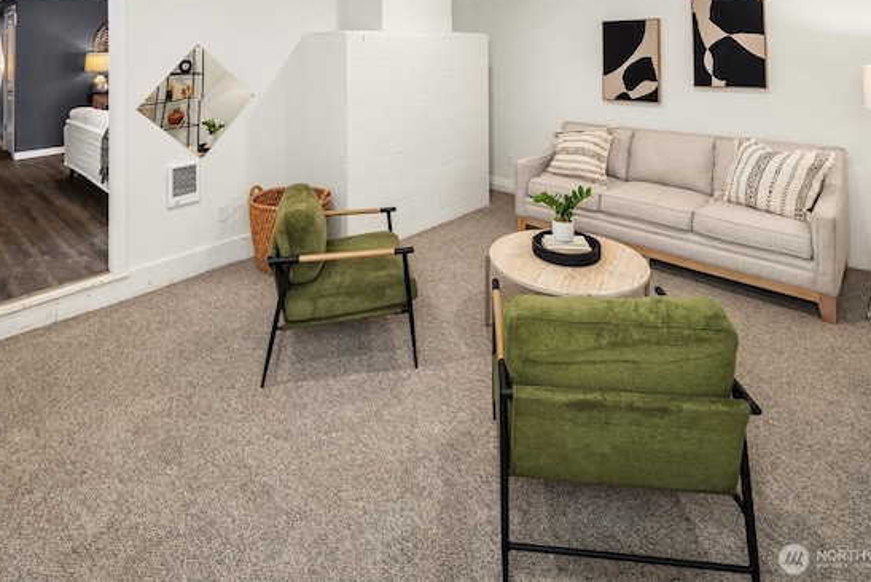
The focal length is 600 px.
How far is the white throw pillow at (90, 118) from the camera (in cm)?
373.2
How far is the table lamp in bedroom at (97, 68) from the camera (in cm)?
368.0
